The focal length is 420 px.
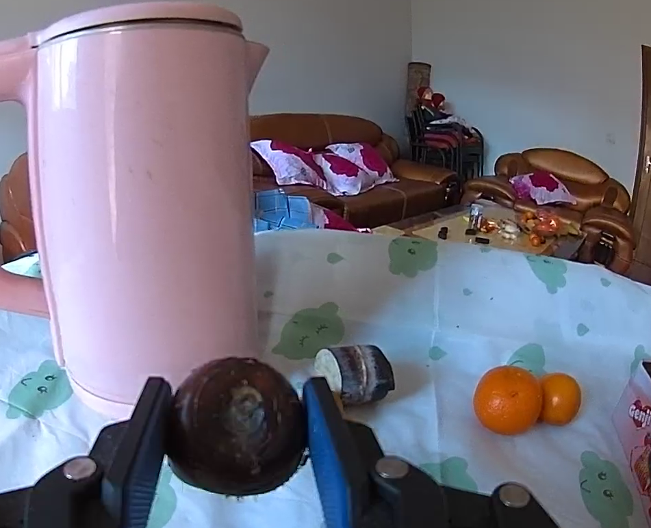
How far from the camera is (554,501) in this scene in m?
0.184

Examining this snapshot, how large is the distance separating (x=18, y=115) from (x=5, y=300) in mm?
2154

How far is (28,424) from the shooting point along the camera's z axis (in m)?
0.191

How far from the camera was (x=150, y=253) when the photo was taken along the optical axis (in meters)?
0.197

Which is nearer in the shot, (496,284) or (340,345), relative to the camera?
(340,345)

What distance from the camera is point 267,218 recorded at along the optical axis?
148.4cm

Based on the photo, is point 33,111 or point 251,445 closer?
point 251,445

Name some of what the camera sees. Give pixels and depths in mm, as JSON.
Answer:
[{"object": "cartoon-printed tablecloth", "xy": [454, 308], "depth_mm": 334}, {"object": "pink kettle", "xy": [139, 199], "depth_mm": 186}]

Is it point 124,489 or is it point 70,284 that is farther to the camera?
point 70,284

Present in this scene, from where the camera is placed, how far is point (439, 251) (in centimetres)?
36.7

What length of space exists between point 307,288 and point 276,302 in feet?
0.091

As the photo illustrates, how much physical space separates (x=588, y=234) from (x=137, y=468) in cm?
343.8

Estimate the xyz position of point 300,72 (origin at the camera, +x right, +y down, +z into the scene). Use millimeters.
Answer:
(-142, -1550, 3159)

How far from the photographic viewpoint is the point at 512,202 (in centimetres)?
318.2

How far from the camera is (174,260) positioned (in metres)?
0.205

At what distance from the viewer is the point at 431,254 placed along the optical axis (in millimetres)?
365

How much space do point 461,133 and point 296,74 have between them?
5.849 ft

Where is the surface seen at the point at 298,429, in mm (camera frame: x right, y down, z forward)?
(-6, 44, 105)
